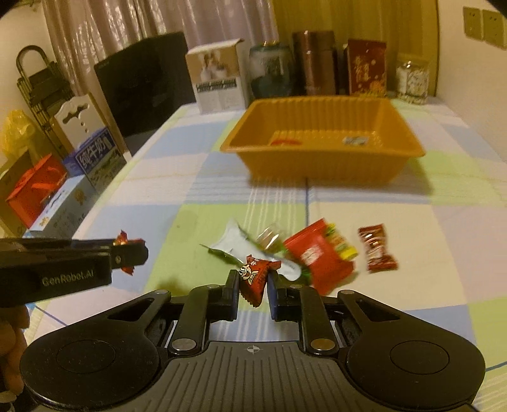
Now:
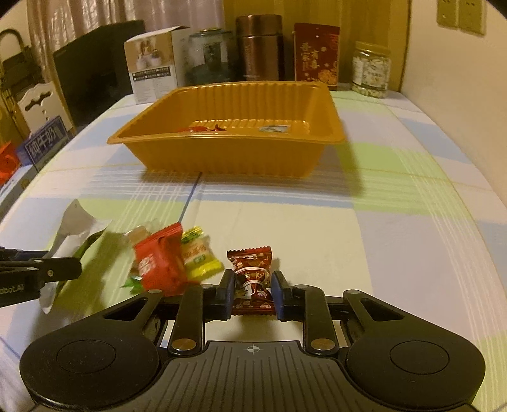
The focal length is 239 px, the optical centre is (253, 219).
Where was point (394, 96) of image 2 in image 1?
[432, 102]
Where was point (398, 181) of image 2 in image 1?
[454, 181]
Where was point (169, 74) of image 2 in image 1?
[235, 85]
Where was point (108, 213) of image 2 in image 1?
[228, 216]
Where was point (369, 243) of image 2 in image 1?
[444, 229]
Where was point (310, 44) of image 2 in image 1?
[361, 58]
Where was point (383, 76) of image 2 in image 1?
[424, 85]
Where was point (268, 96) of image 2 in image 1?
[341, 110]
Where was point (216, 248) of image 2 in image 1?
[349, 238]
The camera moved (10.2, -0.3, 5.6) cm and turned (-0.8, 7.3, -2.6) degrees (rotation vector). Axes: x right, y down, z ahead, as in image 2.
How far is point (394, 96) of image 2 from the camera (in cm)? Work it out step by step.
Same point in image 1: (432, 102)
Lens distortion: too large to triangulate
Estimated depth ≈ 49.9 cm
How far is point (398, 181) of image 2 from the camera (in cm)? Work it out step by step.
Same point in image 1: (454, 181)
Lens distortion: too large to triangulate
Estimated depth ≈ 25.5 cm
